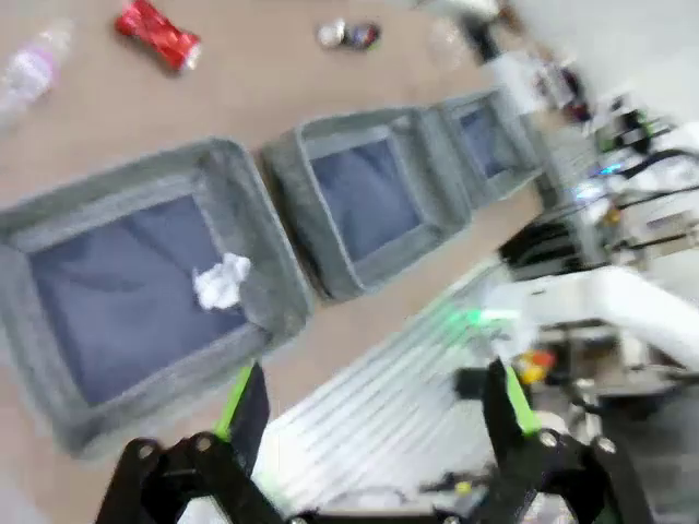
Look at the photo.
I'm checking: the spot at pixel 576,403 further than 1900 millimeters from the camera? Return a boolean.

false

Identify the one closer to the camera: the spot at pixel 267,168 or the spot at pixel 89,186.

spot at pixel 89,186

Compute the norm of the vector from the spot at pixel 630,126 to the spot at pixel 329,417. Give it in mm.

774

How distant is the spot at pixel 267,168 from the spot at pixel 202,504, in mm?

488

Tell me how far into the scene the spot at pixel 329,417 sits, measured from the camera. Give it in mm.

654

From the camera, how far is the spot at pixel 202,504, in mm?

480

